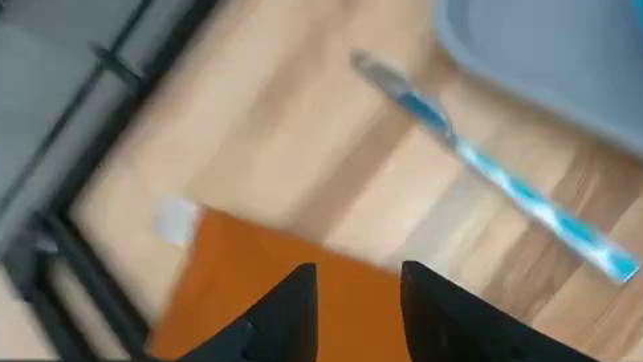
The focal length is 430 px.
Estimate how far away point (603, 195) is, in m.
0.252
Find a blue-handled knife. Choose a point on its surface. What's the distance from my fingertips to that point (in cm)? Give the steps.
Where the fingertips would meet: at (363, 282), depth ≈ 11.0 cm
Blue-handled knife: at (495, 175), depth ≈ 27.7 cm
Ahead = object depth − fingertip depth = 27.7 − 11.0 = 16.7 cm
Right of the fingertips ≈ 10.1 cm
Down from the fingertips ≈ -3.9 cm
Total distance = √(ahead² + right² + down²) = √(16.7² + 10.1² + (-3.9)²) = 19.9 cm
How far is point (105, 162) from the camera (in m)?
0.413
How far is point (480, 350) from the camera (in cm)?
6.5
